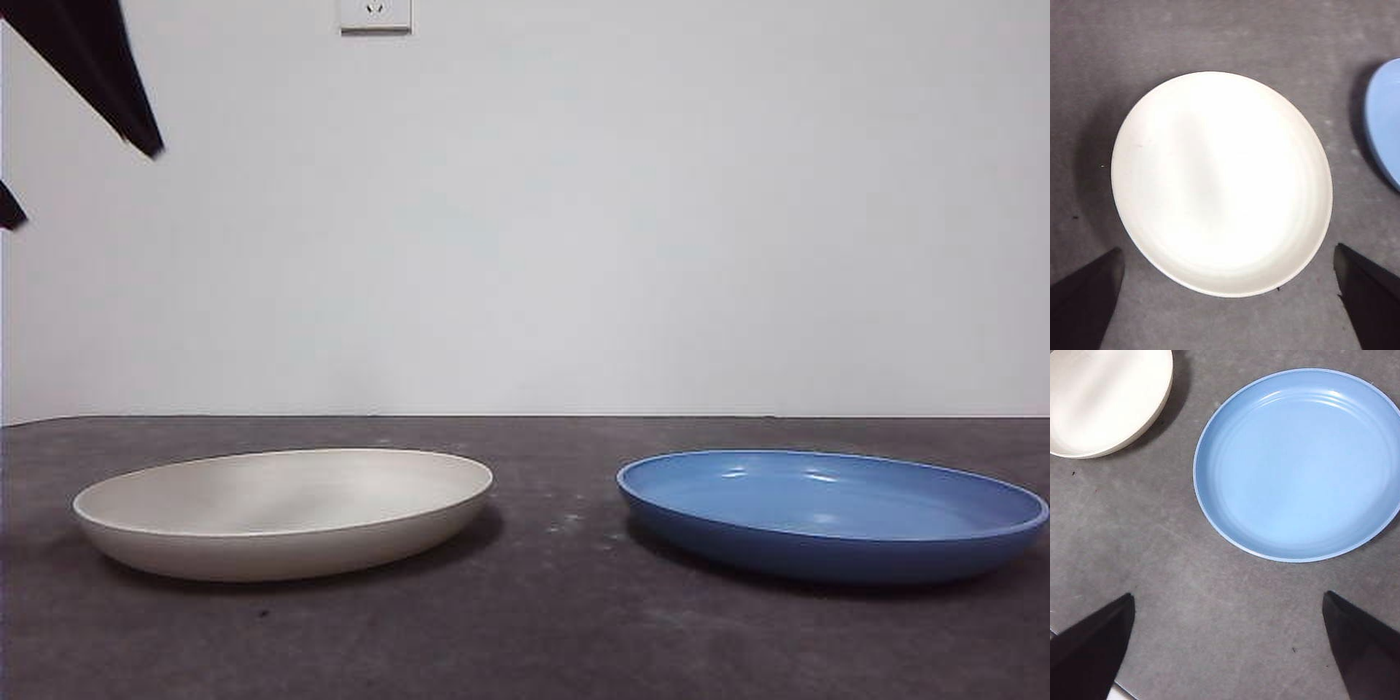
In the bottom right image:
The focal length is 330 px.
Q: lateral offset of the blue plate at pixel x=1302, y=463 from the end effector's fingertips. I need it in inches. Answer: right 2.9
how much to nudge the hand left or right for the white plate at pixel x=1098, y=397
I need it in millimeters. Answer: left 164
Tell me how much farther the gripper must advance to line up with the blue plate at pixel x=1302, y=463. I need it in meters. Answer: 0.220
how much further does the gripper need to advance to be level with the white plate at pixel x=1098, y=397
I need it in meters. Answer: 0.343
